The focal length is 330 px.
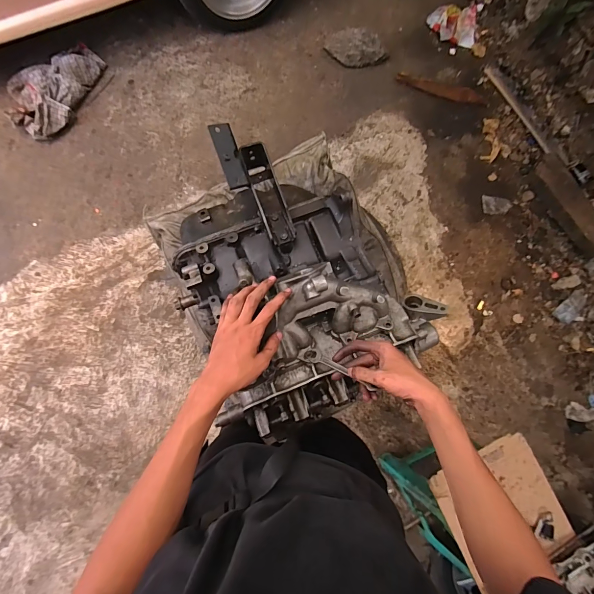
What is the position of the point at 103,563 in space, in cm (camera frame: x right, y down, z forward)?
(-18.8, 25.9, 32.4)

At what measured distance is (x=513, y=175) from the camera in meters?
1.44

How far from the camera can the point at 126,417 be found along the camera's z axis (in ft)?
4.14

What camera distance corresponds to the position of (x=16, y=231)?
1335 mm

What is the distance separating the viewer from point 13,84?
4.156ft

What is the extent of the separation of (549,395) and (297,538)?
4.728 feet

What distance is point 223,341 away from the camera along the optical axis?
1.523 feet

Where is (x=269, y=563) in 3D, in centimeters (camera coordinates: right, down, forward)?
(-2.2, 22.0, 27.4)

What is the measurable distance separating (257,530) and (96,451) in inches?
48.37

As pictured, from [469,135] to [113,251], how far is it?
61.93 inches

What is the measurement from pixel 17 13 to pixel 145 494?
163.6 centimetres

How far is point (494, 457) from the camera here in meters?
0.88

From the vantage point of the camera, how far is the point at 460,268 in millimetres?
1397

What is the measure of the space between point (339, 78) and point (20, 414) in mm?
1879

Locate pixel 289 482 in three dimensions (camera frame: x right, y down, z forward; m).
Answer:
(-0.009, 0.224, 0.402)

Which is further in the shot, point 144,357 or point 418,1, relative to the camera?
point 418,1

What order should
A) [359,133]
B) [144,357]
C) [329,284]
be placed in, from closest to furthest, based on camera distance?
[329,284], [144,357], [359,133]

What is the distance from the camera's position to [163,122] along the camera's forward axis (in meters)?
1.39

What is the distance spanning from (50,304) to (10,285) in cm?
15.6

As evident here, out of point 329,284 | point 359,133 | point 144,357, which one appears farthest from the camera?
point 359,133

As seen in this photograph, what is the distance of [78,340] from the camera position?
1.29 m

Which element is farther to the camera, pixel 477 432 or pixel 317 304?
pixel 477 432

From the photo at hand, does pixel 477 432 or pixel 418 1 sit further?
pixel 418 1
